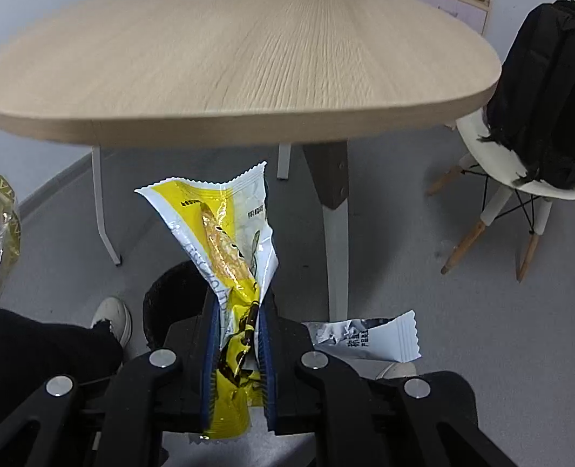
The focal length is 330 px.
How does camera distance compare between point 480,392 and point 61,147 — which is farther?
point 61,147

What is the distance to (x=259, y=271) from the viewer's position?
11.6 cm

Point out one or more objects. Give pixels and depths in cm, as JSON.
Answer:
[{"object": "yellow-and-white snack wrapper", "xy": [228, 241], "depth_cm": 12.5}]

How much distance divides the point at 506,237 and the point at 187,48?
1359 millimetres

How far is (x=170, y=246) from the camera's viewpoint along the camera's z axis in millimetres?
1009

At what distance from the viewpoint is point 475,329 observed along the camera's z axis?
35.55 inches

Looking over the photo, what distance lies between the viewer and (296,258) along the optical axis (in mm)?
1021

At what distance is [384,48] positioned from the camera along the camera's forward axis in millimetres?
278

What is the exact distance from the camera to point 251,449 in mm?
664

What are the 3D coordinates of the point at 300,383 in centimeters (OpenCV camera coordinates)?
(0.4, 3.6, 7.4)

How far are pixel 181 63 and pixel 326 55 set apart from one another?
0.117m

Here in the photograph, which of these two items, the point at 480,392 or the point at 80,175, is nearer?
the point at 480,392

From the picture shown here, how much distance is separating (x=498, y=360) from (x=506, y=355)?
0.041 metres

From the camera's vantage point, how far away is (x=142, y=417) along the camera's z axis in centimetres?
5.4

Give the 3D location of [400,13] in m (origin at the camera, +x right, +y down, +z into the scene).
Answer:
(0.191, -0.338, 0.418)

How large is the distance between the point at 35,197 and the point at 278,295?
100.2cm

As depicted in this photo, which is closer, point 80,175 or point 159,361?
point 159,361

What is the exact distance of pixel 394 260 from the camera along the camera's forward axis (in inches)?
41.15
